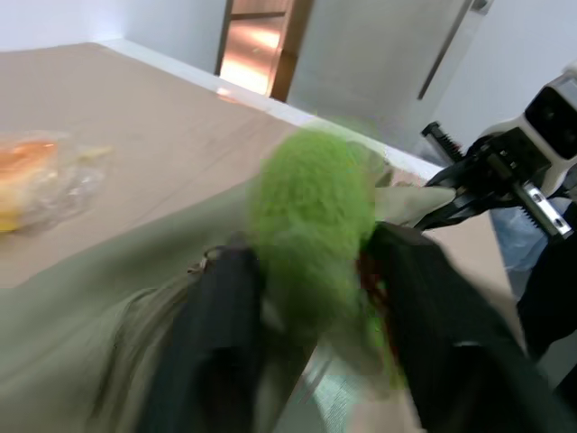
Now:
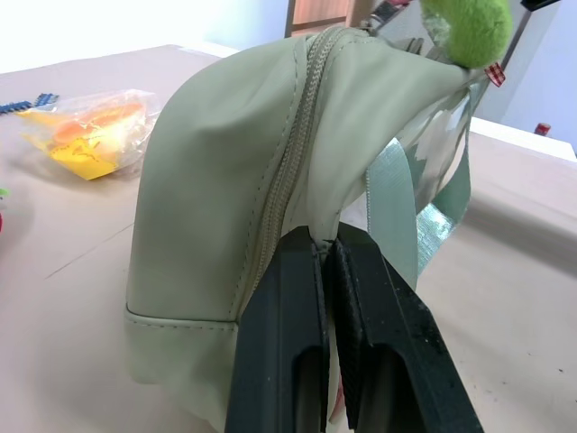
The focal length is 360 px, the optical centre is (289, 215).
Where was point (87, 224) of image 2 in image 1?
out of view
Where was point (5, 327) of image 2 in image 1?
out of view
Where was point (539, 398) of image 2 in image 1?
out of view
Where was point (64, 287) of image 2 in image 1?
out of view
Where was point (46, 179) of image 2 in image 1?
out of view
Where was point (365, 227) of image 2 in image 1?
out of view
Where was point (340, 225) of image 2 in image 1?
out of view
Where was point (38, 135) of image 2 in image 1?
out of view
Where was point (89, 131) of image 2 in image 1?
out of view
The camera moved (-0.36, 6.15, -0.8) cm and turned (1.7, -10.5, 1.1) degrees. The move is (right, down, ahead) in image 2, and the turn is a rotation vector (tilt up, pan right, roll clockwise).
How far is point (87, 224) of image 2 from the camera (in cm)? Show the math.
Match in image 1: out of view, so can't triangulate
Depth ≈ 26.8 cm
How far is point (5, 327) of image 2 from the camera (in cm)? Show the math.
Match in image 1: out of view, so can't triangulate
Depth ≈ 19.3 cm
